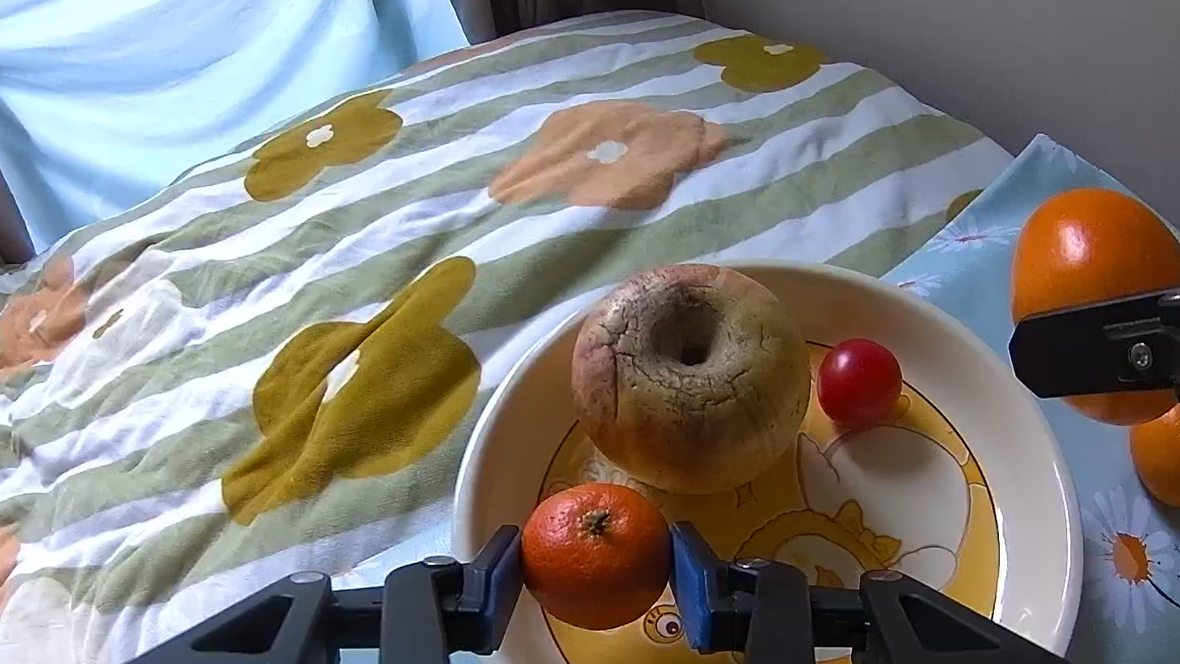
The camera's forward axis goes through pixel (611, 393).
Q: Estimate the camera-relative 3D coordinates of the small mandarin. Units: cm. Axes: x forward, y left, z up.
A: (13.1, 0.0, -3.4)
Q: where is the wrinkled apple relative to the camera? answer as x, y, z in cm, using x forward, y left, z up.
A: (16.3, -2.5, 0.7)
